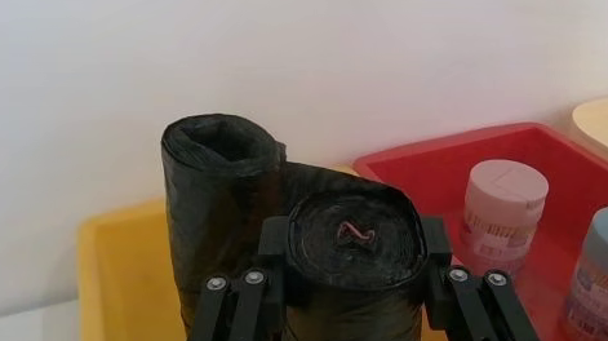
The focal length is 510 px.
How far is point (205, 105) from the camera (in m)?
0.305
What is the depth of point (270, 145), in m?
0.207
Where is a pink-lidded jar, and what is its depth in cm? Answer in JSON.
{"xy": [507, 191], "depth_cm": 33.2}
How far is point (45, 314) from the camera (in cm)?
33.0
